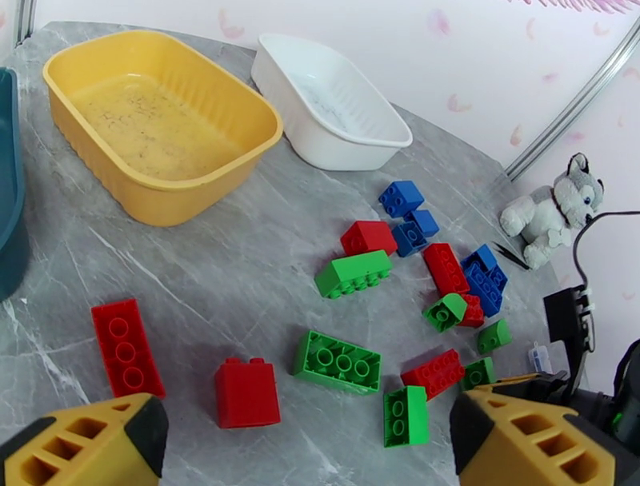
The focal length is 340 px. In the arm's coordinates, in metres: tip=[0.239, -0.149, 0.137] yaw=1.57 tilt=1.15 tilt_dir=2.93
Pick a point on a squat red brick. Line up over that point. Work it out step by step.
Squat red brick: at (246, 392)
Where the gripper would land: (222, 434)
Offset right in the image ≈ 0.006 m
Offset up in the image ≈ 0.026 m
Image right, in the arm's axes = (cos(yaw), sin(yaw)) = (cos(1.57), sin(1.57)) = (0.001, 1.000)
Image up, in the arm's axes = (-sin(yaw), cos(yaw)) = (-1.000, 0.001)
Move = offset right * image right + offset up * image up = 0.006 * (0.001, 1.000) + 0.026 * (-1.000, 0.001) = (-0.026, 0.006) m
Goal = tip + move = (0.239, -0.149) + (-0.026, 0.006) = (0.213, -0.143) m
Distance to move = sqrt((-0.026)^2 + 0.006^2) = 0.027 m
Lined up to begin with (within 0.02 m)? 0.027 >= 0.02, so no
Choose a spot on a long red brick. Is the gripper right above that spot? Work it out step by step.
Long red brick: at (127, 348)
Where the gripper would land: (222, 434)
Offset right in the image ≈ -0.068 m
Offset up in the image ≈ 0.040 m
Image right, in the arm's axes = (cos(yaw), sin(yaw)) = (cos(1.57), sin(1.57)) = (0.001, 1.000)
Image up, in the arm's axes = (-sin(yaw), cos(yaw)) = (-1.000, 0.001)
Move = offset right * image right + offset up * image up = -0.068 * (0.001, 1.000) + 0.040 * (-1.000, 0.001) = (-0.040, -0.068) m
Goal = tip + move = (0.239, -0.149) + (-0.040, -0.068) = (0.199, -0.217) m
Distance to move = sqrt((-0.040)^2 + (-0.068)^2) = 0.079 m
Lined up (within 0.02 m)? 0.079 >= 0.02, so no
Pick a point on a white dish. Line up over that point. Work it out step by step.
White dish: at (336, 152)
Where the gripper would land: (222, 434)
Offset right in the image ≈ 0.075 m
Offset up in the image ≈ 0.274 m
Image right, in the arm's axes = (cos(yaw), sin(yaw)) = (cos(1.57), sin(1.57)) = (0.001, 1.000)
Image up, in the arm's axes = (-sin(yaw), cos(yaw)) = (-1.000, 0.001)
Move = offset right * image right + offset up * image up = 0.075 * (0.001, 1.000) + 0.274 * (-1.000, 0.001) = (-0.274, 0.075) m
Goal = tip + move = (0.239, -0.149) + (-0.274, 0.075) = (-0.035, -0.074) m
Distance to move = sqrt((-0.274)^2 + 0.075^2) = 0.284 m
Lined up to begin with (within 0.02 m)? 0.284 >= 0.02, so no
